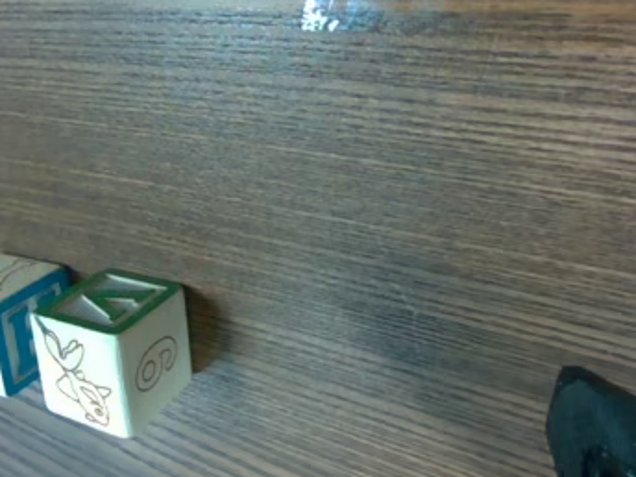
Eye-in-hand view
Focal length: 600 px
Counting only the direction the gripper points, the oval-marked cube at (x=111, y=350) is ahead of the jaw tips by 4.1 centimeters.
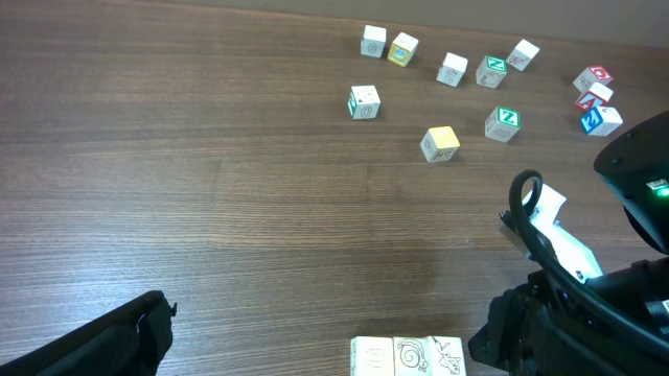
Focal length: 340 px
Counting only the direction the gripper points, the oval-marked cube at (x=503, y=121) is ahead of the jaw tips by 34.8 centimeters.
